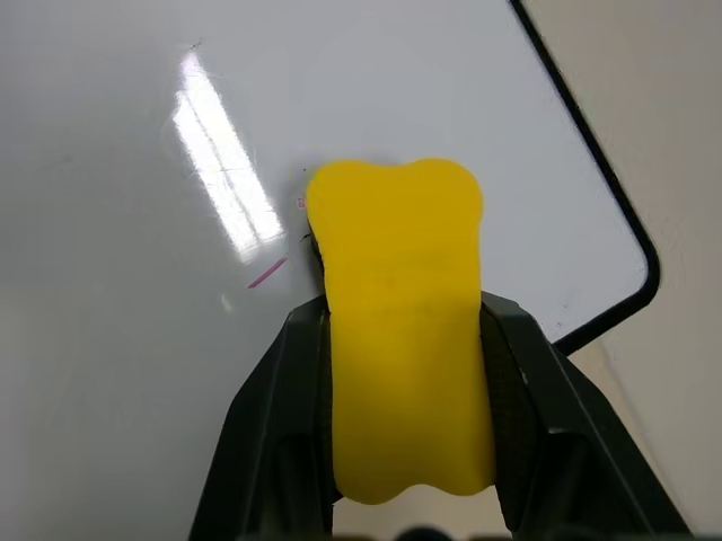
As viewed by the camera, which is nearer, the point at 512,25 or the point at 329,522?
the point at 329,522

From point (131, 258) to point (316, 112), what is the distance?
0.179 ft

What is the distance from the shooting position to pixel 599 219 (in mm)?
122

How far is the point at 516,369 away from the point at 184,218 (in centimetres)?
7.4

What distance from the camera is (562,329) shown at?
115 mm

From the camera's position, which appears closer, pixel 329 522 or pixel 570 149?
pixel 329 522

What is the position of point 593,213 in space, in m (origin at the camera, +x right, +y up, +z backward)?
(0.066, 0.016, -0.121)

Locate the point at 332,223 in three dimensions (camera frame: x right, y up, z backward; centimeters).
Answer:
(-0.5, 0.9, -9.1)

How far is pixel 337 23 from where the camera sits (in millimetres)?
112

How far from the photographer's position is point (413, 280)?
0.09m

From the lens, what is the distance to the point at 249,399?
0.07 meters

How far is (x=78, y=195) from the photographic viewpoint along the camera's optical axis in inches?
3.69

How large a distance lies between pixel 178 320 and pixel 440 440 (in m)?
0.06

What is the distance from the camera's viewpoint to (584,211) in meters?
0.12

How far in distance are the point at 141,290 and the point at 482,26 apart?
0.11m

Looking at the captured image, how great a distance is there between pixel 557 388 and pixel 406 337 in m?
0.03

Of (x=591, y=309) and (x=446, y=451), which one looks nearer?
(x=446, y=451)

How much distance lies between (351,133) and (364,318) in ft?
0.16

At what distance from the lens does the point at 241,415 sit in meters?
0.07

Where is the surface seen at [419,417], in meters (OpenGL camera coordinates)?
(0.012, -0.027, -0.082)

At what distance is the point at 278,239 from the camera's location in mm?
102
